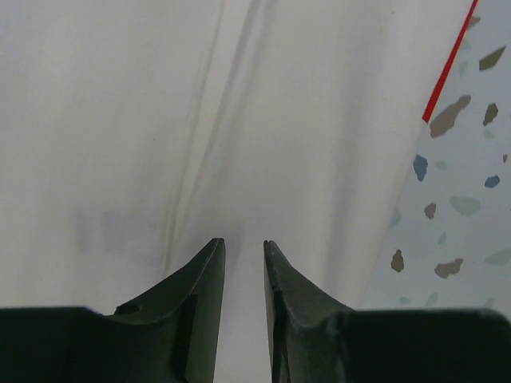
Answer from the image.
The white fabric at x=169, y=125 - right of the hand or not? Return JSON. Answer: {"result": false}
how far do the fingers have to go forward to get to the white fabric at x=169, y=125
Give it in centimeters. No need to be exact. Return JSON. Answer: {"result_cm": 7}
